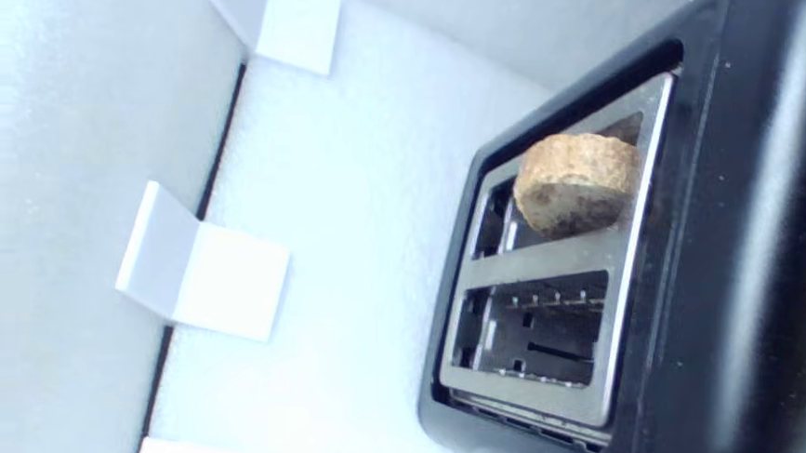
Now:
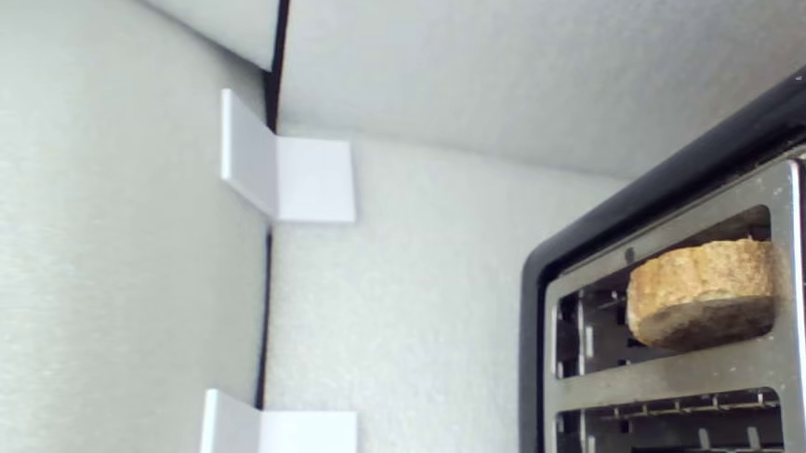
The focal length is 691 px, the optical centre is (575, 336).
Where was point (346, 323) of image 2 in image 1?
[299, 166]
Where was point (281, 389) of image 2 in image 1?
[223, 207]
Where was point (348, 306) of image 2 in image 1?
[304, 152]
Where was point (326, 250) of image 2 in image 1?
[296, 95]
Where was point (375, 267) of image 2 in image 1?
[339, 123]
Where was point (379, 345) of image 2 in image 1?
[326, 195]
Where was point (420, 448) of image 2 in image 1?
[343, 297]
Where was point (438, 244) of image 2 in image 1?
[405, 117]
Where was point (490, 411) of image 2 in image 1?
[417, 282]
